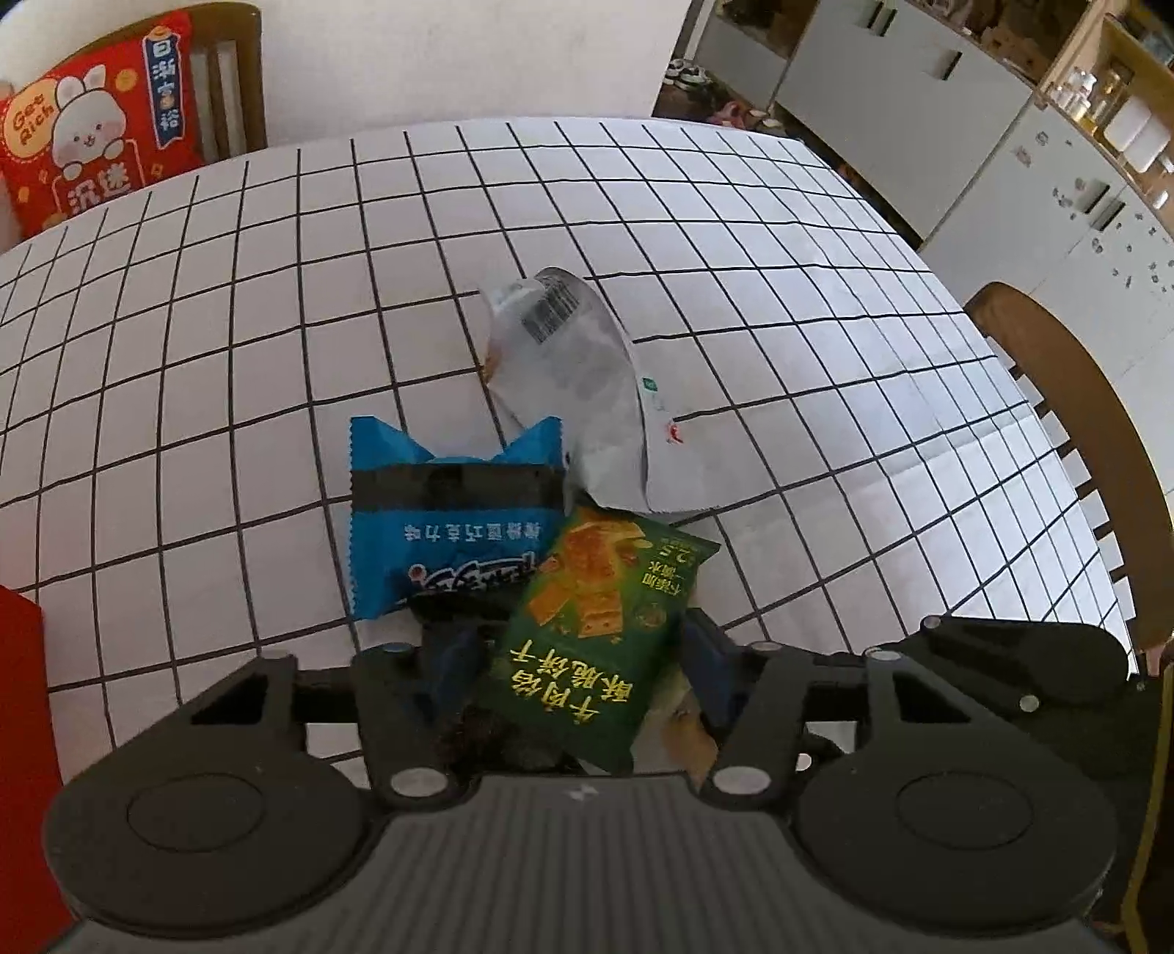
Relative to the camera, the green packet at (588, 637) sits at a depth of 5.9 inches.
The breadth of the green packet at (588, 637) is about 1.7 inches.
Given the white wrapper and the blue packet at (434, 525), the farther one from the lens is the white wrapper.
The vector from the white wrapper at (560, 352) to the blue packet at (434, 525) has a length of 3.6 inches.
